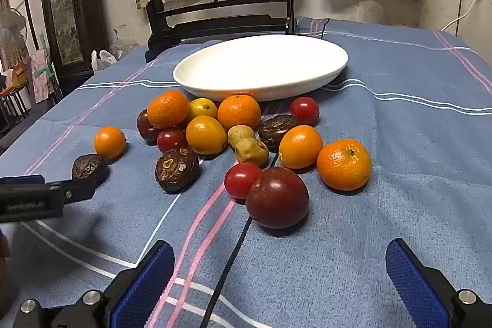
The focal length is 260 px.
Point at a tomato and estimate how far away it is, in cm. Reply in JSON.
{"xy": [242, 174], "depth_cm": 19.6}
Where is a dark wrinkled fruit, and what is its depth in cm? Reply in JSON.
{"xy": [178, 168], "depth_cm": 20.9}
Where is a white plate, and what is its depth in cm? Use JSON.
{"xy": [261, 66], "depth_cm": 40.6}
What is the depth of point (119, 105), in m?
0.36
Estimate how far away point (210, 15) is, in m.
1.18
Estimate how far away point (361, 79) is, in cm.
36.4
